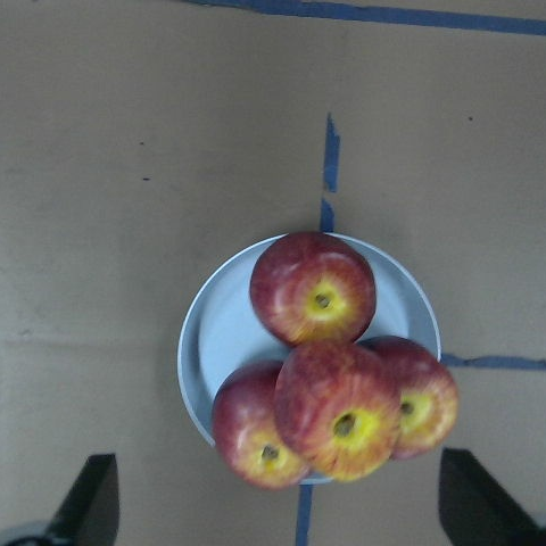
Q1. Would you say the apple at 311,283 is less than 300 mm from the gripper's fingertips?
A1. Yes

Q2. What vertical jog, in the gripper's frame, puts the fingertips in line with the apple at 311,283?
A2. 37 mm up

